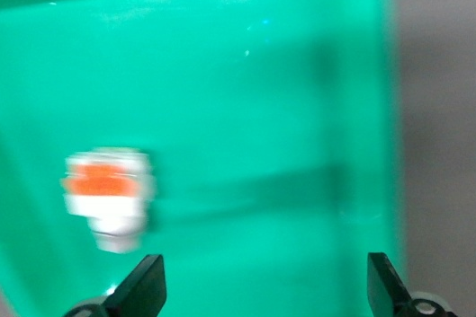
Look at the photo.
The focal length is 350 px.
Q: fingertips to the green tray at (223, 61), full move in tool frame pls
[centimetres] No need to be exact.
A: left 3; up 11; forward 5
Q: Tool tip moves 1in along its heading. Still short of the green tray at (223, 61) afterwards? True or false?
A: true
